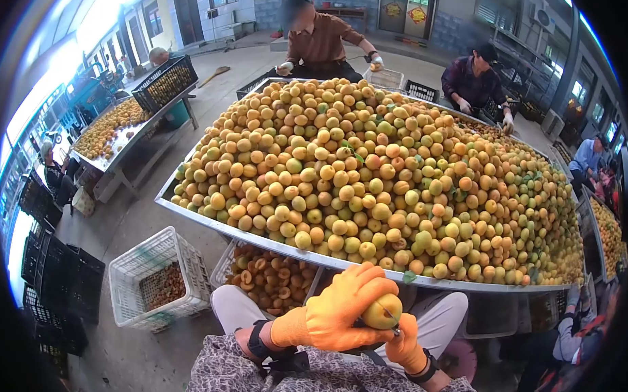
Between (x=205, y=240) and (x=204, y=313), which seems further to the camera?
(x=205, y=240)

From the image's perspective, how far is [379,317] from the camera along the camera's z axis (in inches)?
7.29

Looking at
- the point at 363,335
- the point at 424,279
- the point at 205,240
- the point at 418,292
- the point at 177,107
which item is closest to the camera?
the point at 363,335

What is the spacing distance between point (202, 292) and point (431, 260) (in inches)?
33.61

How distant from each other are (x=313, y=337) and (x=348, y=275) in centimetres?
8.7

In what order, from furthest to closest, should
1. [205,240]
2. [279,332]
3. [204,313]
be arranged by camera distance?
[205,240] > [204,313] > [279,332]

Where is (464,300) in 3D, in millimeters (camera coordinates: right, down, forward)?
(409, 286, 405)

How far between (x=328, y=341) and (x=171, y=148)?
175.9cm

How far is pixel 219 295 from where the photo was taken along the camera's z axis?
1.665 ft

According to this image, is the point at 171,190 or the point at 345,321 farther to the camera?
the point at 171,190

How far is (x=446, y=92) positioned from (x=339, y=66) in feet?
2.561

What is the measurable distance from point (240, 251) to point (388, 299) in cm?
66.7

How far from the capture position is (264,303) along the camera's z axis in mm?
631

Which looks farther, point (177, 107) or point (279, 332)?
point (177, 107)

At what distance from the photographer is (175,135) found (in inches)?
55.75

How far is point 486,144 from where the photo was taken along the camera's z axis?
522 mm

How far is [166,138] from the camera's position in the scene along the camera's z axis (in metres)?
1.418

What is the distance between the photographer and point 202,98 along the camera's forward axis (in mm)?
1877

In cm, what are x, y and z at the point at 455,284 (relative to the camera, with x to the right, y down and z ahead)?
(39.0, 24.7, 44.0)

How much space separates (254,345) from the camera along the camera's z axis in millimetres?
229

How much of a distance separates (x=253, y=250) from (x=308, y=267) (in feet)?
0.743

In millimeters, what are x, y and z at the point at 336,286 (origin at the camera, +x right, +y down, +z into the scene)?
(26, 104, 222)

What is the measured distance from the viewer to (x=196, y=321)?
29.51 inches
